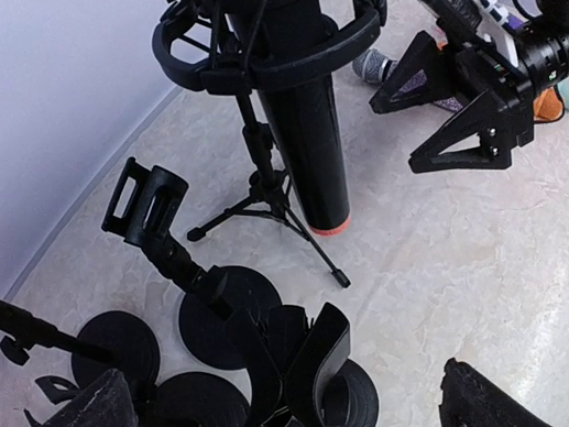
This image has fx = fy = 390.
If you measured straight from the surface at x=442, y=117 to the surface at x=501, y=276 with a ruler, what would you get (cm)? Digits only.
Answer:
23.4
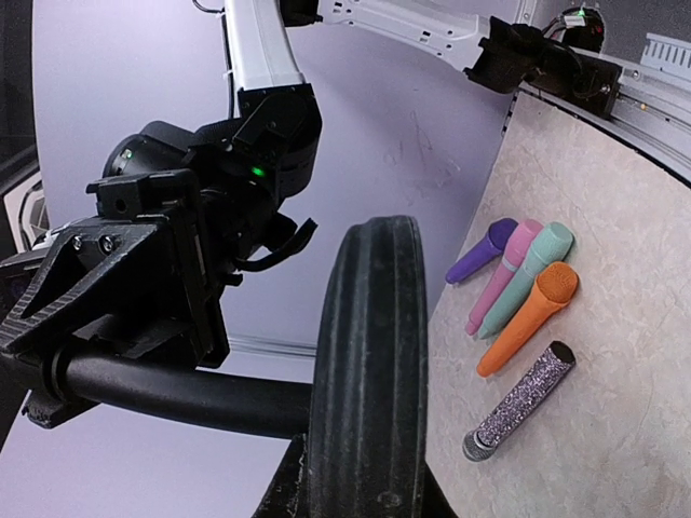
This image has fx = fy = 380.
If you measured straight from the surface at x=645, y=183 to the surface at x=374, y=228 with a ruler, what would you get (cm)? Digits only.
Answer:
37.4
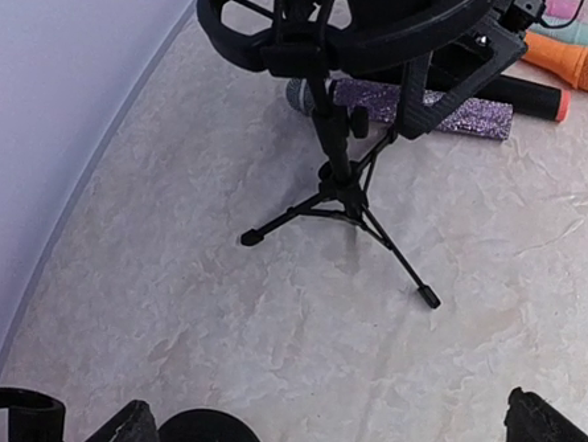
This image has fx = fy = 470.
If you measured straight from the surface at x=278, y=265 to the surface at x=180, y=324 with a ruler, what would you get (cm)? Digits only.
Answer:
11.1
